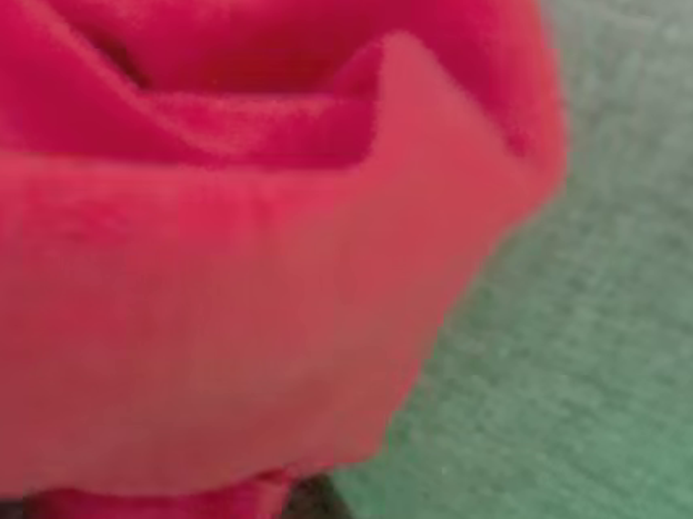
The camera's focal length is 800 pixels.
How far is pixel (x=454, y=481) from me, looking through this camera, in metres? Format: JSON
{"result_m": 0.088}
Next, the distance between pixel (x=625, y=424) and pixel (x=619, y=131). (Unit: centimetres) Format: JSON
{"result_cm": 2.8}
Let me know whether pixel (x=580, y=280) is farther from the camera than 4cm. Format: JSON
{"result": true}
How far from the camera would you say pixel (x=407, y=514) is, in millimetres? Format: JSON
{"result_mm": 89}
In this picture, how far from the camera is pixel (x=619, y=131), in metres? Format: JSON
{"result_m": 0.083}
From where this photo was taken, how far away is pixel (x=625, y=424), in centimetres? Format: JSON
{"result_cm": 8.7}
